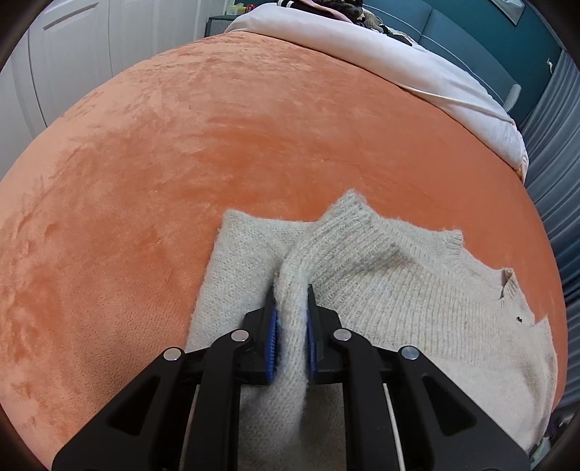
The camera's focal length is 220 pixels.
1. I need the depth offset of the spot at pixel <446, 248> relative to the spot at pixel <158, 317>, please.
80 mm
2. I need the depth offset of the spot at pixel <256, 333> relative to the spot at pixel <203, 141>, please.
-96 mm
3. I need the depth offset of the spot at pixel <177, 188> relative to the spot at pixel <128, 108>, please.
-34 mm
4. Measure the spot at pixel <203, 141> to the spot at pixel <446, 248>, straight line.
254 mm
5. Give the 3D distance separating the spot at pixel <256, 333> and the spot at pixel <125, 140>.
208 mm
